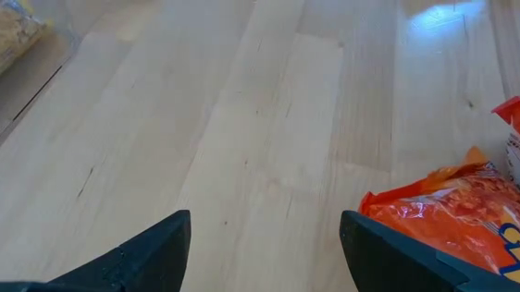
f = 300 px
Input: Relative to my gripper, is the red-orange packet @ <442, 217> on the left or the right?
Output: right
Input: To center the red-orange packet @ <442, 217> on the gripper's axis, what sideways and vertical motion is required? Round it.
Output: 10 cm right, 2 cm down
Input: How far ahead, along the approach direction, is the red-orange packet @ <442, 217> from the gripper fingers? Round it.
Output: 4 cm
